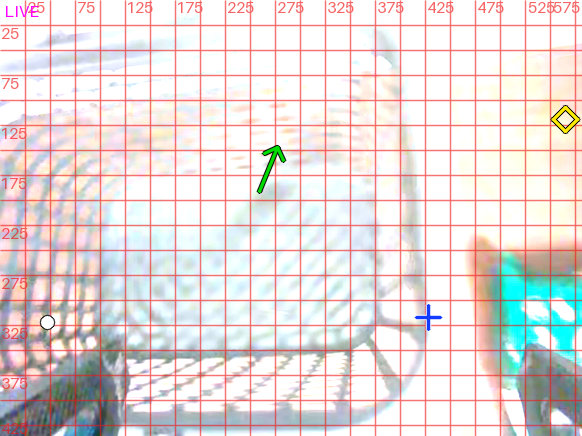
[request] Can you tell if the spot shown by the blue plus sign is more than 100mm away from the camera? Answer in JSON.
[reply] {"result": true}
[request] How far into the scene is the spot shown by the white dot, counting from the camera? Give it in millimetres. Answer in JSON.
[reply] {"result_mm": 457}
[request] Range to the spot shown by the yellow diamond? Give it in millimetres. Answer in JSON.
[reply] {"result_mm": 494}
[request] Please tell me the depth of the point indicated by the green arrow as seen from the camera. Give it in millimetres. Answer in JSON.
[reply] {"result_mm": 476}
